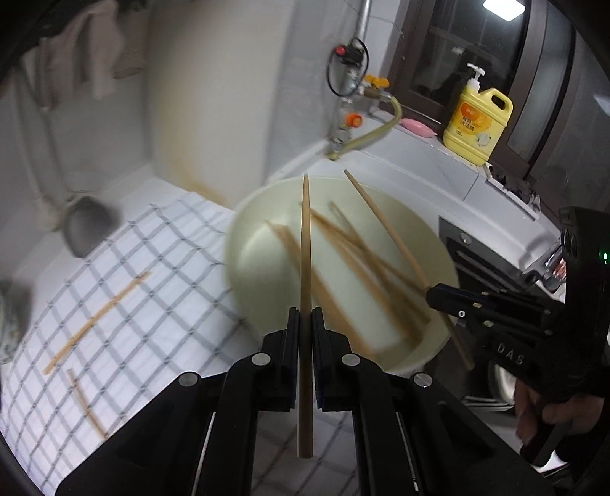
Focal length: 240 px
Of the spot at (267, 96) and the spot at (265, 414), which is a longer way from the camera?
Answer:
The spot at (267, 96).
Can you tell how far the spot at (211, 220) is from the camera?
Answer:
35.2 centimetres.
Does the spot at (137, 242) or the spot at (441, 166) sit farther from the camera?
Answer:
The spot at (441, 166).
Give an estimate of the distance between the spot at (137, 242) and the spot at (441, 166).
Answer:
65.6 centimetres.
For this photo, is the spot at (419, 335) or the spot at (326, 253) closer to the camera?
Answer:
The spot at (419, 335).
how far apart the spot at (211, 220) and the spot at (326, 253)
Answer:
19.0 centimetres.
